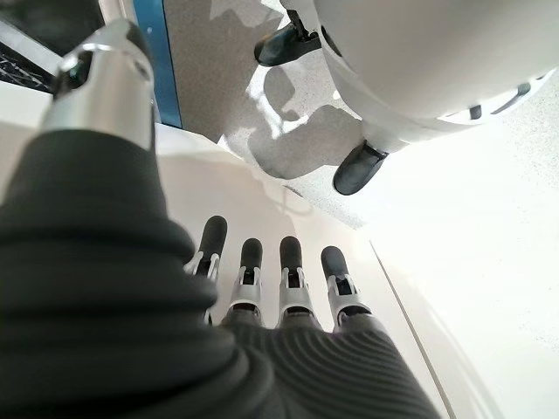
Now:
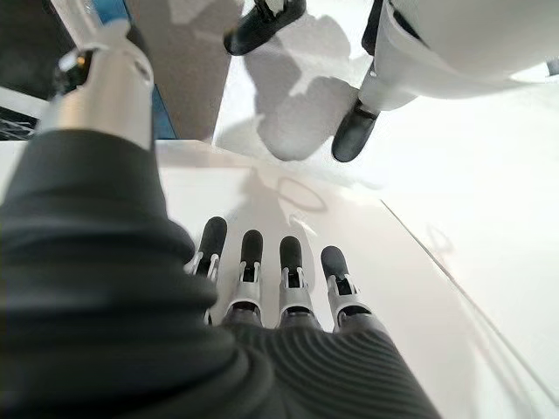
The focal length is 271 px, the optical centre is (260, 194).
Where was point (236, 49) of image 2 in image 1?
[264, 59]
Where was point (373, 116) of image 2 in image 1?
[379, 155]
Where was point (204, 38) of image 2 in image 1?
[236, 41]
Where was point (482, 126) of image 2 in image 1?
[489, 193]
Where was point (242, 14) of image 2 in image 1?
[277, 27]
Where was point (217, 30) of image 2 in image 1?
[250, 36]
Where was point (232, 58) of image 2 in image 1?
[258, 66]
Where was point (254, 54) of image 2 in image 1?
[280, 68]
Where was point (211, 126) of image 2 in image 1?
[222, 126]
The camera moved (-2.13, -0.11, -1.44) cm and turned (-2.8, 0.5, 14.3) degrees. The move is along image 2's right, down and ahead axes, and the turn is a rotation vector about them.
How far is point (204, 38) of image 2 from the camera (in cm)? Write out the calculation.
Match in image 1: (236, 41)
Lens distortion: small
With the camera's turn undone = (236, 41) rotated by (2.8, -0.5, -14.3) degrees = (193, 34)
Disparity in x = 193 - 204 = -11 px
Pixels from centre = 193 - 260 = -67 px
Depth = (focal length * move right - pixels from centre * move ahead) / disparity = (271 * (-2.13) - (-67) * (-1.44)) / (-11) = (-577.23 - 96.48) / (-11) = -673.71 / (-11) = 61.2 cm
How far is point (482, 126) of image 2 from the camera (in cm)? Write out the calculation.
Match in image 1: (489, 193)
Lens distortion: too large to triangulate
Depth: about 59.5 cm
